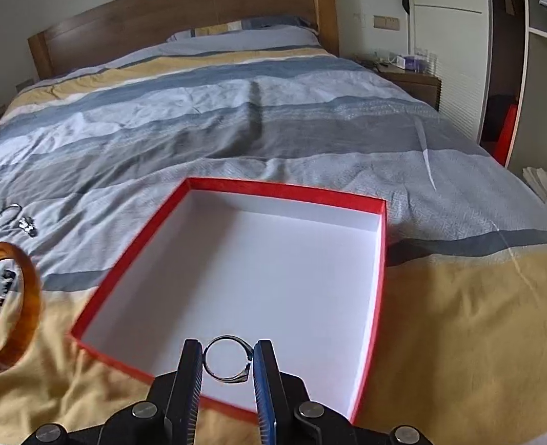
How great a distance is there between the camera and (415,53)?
1.608m

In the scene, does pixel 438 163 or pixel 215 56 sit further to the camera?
pixel 215 56

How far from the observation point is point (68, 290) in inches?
10.29

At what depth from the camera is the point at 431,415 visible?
0.159 meters

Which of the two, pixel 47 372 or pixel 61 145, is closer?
pixel 47 372

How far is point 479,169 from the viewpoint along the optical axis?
384 millimetres

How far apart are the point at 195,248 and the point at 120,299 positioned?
8.8 cm

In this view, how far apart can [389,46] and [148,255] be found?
1.995m

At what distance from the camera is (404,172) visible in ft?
1.228

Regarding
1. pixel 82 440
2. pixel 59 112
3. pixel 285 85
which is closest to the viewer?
pixel 82 440

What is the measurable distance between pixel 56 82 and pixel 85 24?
1.559 ft

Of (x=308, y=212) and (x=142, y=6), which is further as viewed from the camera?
(x=142, y=6)

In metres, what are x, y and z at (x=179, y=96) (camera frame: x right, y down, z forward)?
(-0.240, -0.349, 0.784)

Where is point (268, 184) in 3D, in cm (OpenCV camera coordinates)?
(-0.4, -3.6, 29.8)

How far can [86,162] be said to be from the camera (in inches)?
19.86

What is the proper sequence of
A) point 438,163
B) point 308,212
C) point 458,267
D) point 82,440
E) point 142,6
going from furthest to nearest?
point 142,6, point 438,163, point 308,212, point 458,267, point 82,440

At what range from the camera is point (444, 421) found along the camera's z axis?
154 millimetres

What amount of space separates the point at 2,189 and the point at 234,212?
0.543 meters

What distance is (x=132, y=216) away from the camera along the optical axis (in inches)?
13.48

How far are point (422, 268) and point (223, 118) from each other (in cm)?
45.3

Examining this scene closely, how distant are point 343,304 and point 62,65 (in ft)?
7.025

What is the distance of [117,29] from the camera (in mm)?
1436

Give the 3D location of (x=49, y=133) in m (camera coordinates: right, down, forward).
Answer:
(-0.650, -0.296, 0.750)
